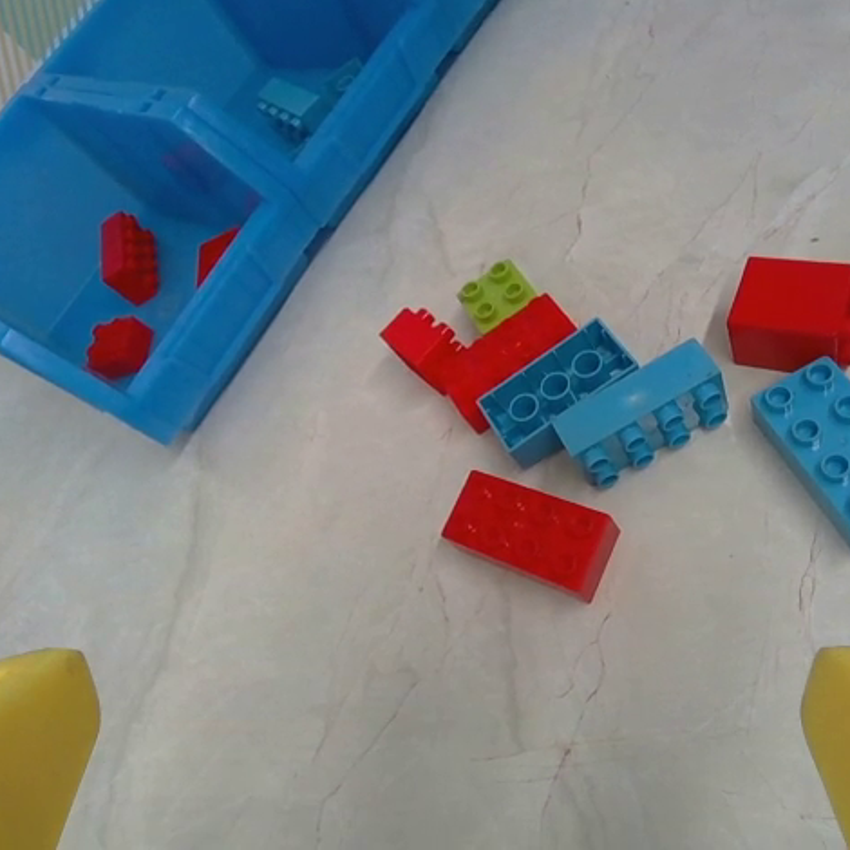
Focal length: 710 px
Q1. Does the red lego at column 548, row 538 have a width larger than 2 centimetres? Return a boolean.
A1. true

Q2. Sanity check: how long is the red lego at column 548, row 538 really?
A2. 6.4 centimetres

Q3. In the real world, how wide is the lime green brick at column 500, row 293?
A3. 3.2 centimetres

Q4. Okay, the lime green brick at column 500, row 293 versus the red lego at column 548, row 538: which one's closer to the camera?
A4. the red lego

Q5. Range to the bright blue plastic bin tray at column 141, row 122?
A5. 38.5 centimetres

